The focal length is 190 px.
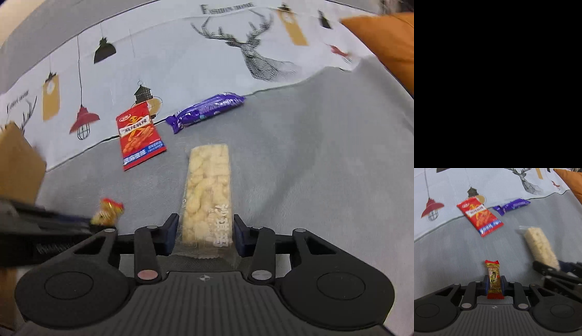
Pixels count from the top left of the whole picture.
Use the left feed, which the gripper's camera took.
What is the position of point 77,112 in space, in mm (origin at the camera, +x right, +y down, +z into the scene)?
(-260, -124, 315)

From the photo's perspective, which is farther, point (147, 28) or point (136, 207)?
point (147, 28)

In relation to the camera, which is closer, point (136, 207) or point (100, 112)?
point (136, 207)

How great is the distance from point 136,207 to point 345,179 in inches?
8.52

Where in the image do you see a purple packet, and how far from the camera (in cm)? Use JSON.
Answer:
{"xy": [207, 107], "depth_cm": 26.2}

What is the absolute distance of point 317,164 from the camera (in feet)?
0.57

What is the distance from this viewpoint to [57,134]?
12.37 inches

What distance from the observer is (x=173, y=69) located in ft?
1.05

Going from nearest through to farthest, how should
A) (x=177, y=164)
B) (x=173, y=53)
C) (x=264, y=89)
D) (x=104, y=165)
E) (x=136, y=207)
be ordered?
(x=136, y=207) < (x=177, y=164) < (x=104, y=165) < (x=264, y=89) < (x=173, y=53)

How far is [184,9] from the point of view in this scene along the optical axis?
1.014 ft

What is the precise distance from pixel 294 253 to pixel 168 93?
0.31 m

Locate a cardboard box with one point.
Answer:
(18, 165)

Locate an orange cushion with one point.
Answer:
[387,38]

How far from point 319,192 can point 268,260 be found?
121 mm

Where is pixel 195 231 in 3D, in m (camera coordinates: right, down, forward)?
(-0.007, 0.037, 0.123)

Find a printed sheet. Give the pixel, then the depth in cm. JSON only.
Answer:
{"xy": [181, 59], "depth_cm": 32.0}

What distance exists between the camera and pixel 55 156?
306 mm

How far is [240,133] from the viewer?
23.4cm

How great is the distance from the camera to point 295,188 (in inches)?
6.44

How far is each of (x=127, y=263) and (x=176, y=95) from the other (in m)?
0.27

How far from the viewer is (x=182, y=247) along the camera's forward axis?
12.1 centimetres

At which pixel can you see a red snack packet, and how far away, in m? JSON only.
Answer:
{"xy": [139, 138], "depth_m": 0.263}
